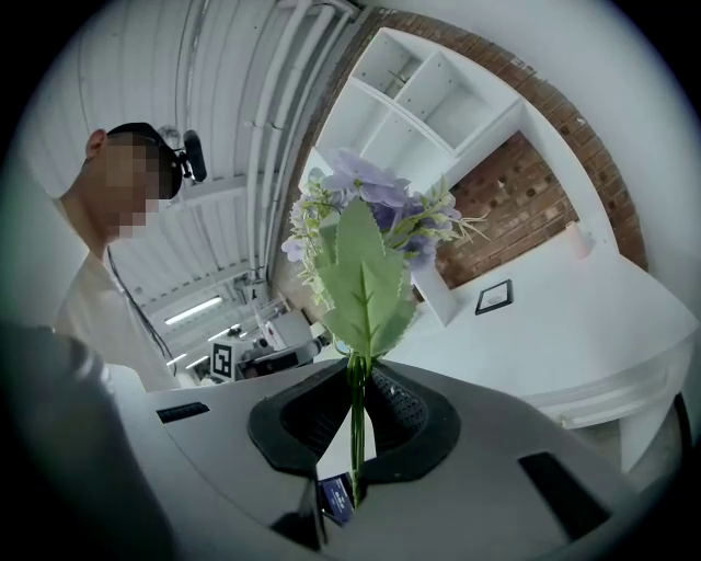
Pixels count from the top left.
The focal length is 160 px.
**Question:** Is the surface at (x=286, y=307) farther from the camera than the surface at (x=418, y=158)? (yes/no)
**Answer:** Yes

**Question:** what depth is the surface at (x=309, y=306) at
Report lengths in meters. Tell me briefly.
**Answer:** Approximately 2.38 m.

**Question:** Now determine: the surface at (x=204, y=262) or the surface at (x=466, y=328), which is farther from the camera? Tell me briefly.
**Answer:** Farther: the surface at (x=204, y=262)

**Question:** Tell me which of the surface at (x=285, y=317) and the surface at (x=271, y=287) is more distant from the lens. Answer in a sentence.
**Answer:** The surface at (x=271, y=287) lies farther out.

